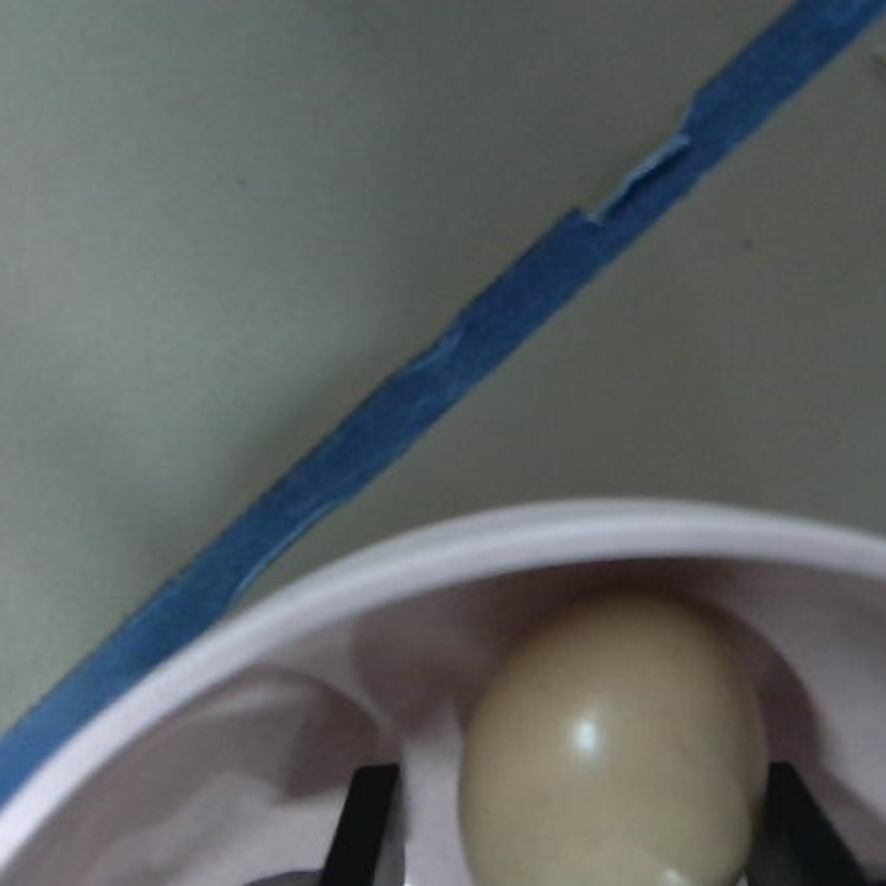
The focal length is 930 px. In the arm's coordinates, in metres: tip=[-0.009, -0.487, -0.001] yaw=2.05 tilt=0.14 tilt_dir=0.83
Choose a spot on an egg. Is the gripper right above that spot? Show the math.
Egg: at (610, 786)
Going straight down, the gripper lands at: (569, 810)
Error right in the picture ≈ 0.000 m
Error up in the picture ≈ 0.027 m
Picture right, in the arm's axes = (cos(yaw), sin(yaw)) = (cos(2.05), sin(2.05)) = (-0.461, 0.887)
Picture up, in the arm's axes = (-sin(yaw), cos(yaw)) = (-0.887, -0.461)
Move = error right × picture right + error up × picture up = 0.000 × (-0.461, 0.887) + 0.027 × (-0.887, -0.461) = (-0.024, -0.012) m
New position = tip + move = (-0.009, -0.487) + (-0.024, -0.012) = (-0.033, -0.499) m
Length of the move = √((-0.024)² + (-0.012)²) = 0.027 m
Lined up (within 0.02 m)? 0.027 ≥ 0.02, so no
